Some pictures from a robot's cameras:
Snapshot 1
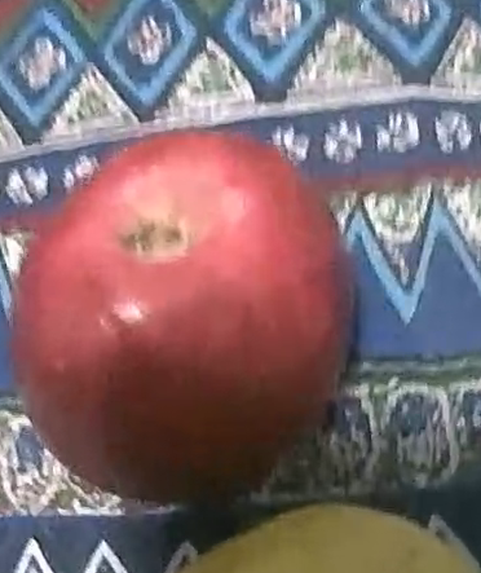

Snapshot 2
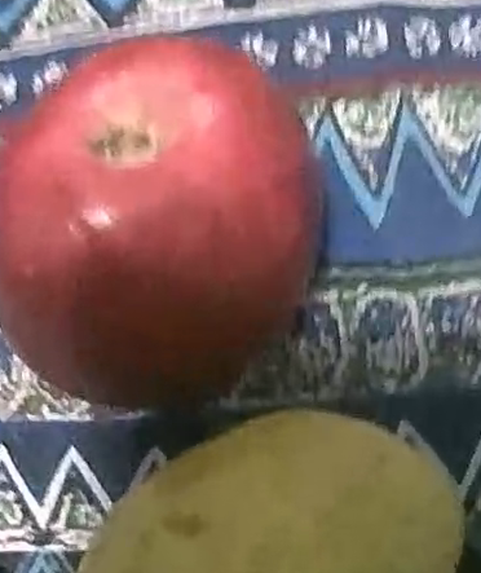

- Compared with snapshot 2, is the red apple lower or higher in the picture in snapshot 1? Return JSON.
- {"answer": "lower"}
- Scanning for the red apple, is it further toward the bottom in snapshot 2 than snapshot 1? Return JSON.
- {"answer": "no"}
